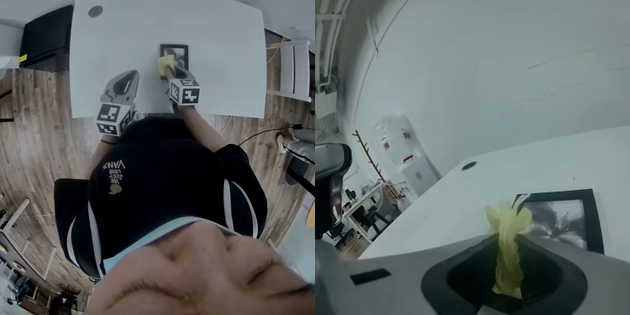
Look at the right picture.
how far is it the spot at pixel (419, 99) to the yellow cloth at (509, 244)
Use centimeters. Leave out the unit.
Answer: 116.5
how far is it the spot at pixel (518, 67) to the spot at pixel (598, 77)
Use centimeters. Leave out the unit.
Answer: 38.1
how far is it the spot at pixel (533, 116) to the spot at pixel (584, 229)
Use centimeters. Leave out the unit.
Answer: 62.6
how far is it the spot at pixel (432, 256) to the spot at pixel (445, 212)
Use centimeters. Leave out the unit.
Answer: 23.1
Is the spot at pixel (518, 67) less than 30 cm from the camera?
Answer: No.
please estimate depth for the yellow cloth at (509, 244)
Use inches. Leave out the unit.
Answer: 3.3
